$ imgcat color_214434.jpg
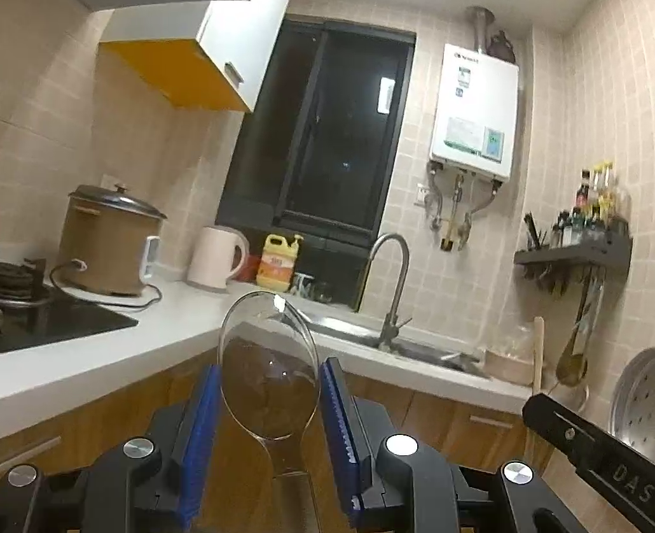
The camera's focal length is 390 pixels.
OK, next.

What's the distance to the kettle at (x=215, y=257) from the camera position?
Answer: 1.655 m
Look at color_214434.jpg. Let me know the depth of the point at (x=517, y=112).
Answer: 1.636 m
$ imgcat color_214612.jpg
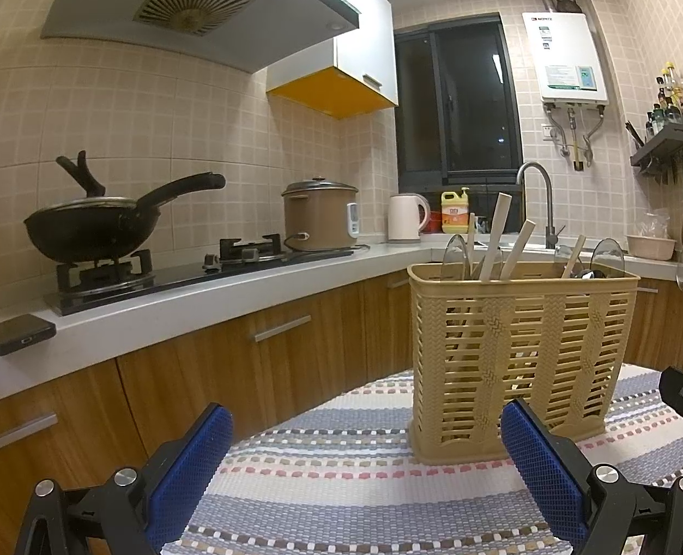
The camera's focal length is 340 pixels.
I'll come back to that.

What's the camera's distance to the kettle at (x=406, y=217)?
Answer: 1.932 m
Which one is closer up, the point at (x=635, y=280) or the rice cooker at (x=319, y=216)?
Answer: The point at (x=635, y=280)
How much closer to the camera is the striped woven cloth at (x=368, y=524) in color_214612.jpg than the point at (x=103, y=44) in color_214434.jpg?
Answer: 0.832 m
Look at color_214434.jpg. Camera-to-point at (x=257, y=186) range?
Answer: 2.044 m
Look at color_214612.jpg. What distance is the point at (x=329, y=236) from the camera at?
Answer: 1.281 m
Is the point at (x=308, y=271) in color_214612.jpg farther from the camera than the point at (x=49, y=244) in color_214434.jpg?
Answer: No
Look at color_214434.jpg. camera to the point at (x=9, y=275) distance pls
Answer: 0.549 m
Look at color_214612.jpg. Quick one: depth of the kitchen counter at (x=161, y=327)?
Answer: 0.402 m
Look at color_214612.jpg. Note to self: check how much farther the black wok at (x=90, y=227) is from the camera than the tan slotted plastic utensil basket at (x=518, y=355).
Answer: 0.265 m
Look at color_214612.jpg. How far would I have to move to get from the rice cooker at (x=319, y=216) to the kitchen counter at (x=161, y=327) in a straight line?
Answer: 0.918 m
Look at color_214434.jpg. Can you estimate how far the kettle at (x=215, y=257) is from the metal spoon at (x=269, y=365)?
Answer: 1.605 m
